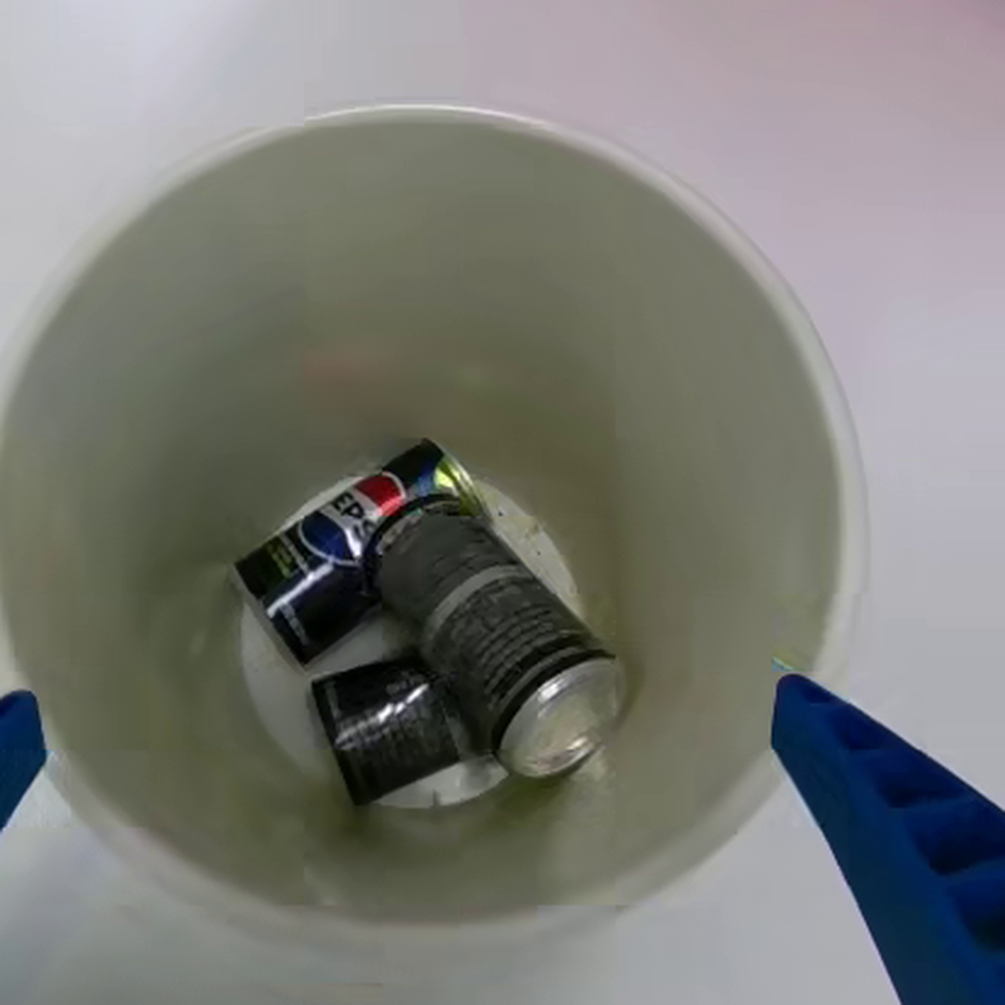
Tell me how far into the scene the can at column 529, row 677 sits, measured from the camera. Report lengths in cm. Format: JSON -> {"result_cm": 31.7}
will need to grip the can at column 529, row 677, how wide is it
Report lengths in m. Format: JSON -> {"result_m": 0.049}
